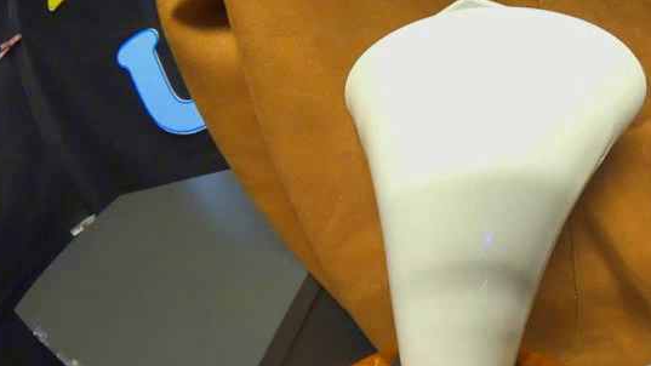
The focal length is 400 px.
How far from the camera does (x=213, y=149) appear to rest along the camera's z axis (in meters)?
0.96

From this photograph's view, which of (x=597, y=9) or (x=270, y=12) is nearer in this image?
(x=597, y=9)

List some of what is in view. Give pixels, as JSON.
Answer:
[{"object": "white garment steamer", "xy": [485, 139]}]

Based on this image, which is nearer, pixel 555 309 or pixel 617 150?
pixel 617 150

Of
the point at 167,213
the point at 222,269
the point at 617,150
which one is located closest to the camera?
the point at 617,150

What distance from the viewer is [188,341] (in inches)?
8.27

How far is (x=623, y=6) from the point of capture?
101 millimetres

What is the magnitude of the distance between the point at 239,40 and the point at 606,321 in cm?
25.1

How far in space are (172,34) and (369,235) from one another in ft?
0.50

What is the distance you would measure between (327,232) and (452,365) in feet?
0.34

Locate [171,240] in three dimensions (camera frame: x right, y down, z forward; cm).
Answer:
(-16.2, 6.5, 38.4)

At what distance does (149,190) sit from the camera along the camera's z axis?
1.863ft

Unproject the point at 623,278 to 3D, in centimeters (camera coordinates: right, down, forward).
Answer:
(13.9, 5.6, 14.6)

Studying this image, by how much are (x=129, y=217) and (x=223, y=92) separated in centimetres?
41.7

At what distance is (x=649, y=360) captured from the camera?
15.9 centimetres

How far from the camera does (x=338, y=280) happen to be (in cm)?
20.3

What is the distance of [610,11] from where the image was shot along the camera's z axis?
105 mm

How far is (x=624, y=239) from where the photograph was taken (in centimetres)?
14.0
